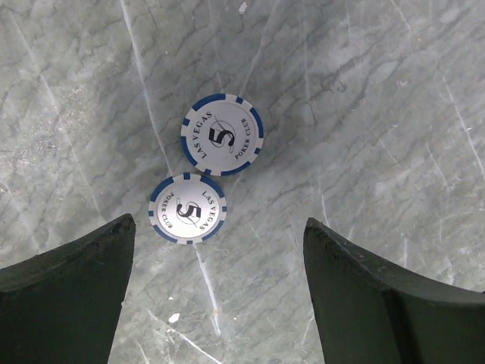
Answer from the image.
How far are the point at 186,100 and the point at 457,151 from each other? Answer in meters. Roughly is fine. 0.16 meters.
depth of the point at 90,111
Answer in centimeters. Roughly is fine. 14 centimeters.
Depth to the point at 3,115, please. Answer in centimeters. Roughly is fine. 14 centimeters.
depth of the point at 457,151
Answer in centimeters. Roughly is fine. 19 centimeters.
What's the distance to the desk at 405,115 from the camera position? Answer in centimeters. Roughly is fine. 17 centimeters.
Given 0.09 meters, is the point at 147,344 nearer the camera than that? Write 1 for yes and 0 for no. 0
